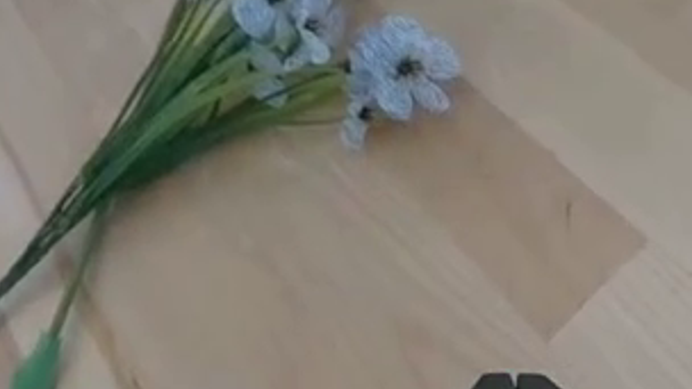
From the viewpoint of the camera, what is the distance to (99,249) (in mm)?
370

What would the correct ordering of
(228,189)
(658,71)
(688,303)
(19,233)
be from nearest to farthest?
(688,303) → (658,71) → (228,189) → (19,233)

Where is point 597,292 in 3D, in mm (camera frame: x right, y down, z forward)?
(84, 32, 235)

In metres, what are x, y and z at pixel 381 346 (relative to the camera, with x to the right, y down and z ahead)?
(0.013, 0.056, 0.270)

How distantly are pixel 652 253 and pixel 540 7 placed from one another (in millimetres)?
111

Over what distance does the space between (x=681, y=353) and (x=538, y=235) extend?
0.06 m

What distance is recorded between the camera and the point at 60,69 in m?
0.44

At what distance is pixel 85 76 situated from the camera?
426 mm

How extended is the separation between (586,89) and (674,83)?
31mm

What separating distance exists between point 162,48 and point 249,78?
0.276ft

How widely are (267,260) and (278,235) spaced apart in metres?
0.01

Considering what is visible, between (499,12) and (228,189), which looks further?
(228,189)

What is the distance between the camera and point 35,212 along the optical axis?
15.96 inches

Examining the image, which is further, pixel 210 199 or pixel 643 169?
pixel 210 199

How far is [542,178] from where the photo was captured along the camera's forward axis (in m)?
0.26

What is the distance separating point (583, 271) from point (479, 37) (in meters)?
0.11

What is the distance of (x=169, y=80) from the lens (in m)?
0.35

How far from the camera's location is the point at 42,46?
0.46 metres

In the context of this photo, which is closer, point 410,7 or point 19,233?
point 410,7

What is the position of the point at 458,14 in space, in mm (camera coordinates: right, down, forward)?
(47, -73, 310)

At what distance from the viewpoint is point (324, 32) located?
291 mm

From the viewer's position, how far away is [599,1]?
0.908ft

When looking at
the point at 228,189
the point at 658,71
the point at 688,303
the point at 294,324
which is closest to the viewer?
the point at 688,303
